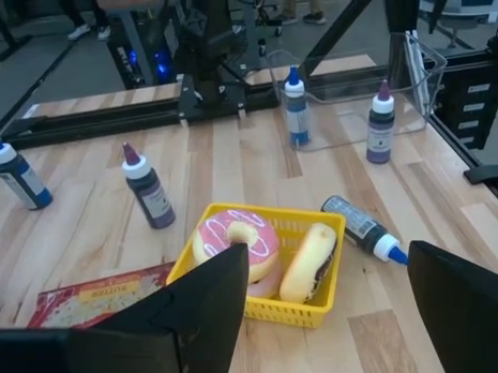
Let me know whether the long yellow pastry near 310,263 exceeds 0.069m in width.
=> no
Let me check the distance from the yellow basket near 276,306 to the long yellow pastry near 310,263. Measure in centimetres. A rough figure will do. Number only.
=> 5
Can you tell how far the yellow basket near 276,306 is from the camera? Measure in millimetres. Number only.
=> 296
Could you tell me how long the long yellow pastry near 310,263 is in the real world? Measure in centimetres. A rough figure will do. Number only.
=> 8
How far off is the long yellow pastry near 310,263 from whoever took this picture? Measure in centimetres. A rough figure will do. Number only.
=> 30
